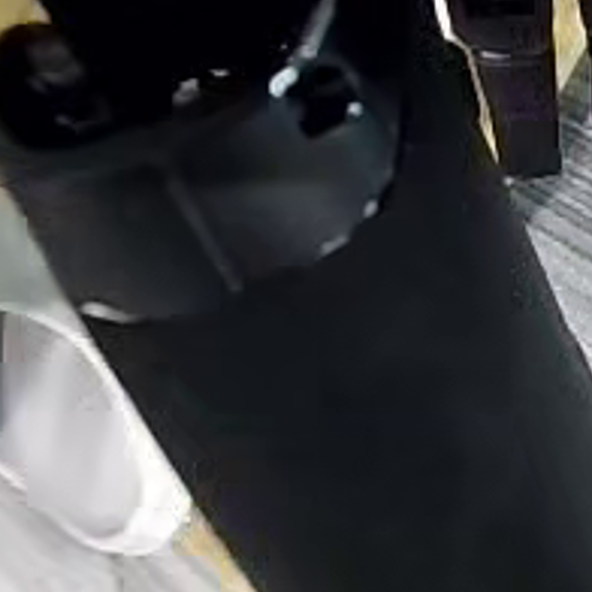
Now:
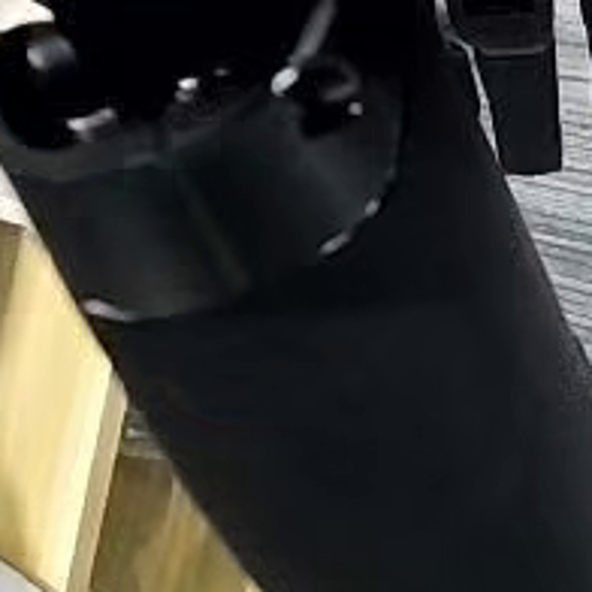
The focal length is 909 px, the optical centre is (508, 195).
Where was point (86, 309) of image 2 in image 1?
on the gripper
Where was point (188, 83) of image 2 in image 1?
on the gripper
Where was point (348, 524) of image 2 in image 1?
on the gripper
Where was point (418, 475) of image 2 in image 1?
on the gripper
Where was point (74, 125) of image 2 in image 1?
on the gripper
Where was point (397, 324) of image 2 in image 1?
on the gripper
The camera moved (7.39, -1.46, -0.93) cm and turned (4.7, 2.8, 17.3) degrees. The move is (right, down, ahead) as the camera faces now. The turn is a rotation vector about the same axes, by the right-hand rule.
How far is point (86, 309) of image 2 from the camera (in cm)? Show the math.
Same point in image 1: it moves with the camera, so can't triangulate
Estimated depth ≈ 6.6 cm
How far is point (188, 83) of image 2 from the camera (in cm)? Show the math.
Same point in image 1: it moves with the camera, so can't triangulate
Estimated depth ≈ 6.2 cm
